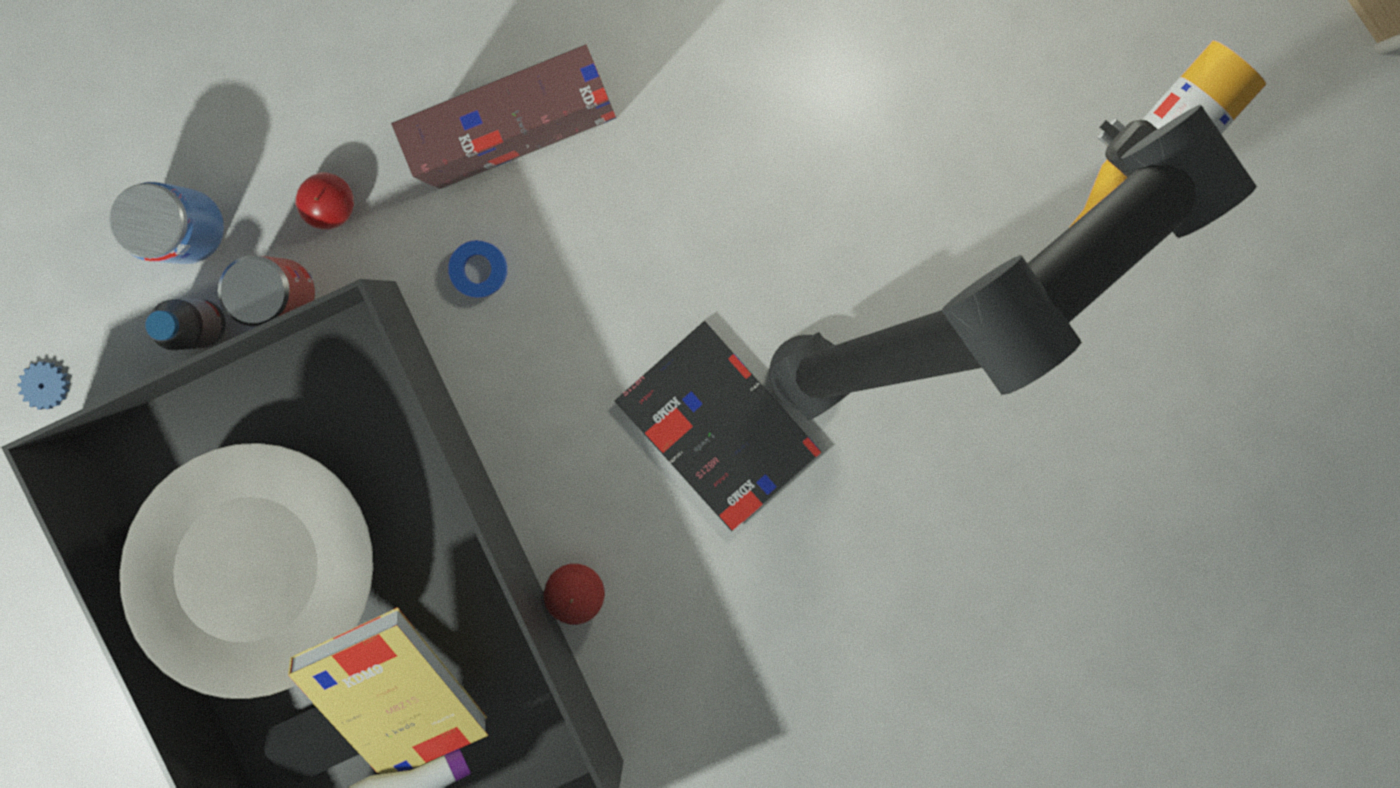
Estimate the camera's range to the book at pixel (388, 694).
About 1.44m.
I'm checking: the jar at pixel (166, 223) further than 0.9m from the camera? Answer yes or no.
Yes.
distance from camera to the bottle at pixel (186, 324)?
About 1.50m.
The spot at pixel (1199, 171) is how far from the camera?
About 0.98m.
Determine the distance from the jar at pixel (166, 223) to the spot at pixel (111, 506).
About 0.35m.
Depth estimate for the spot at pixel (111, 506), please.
About 1.60m.
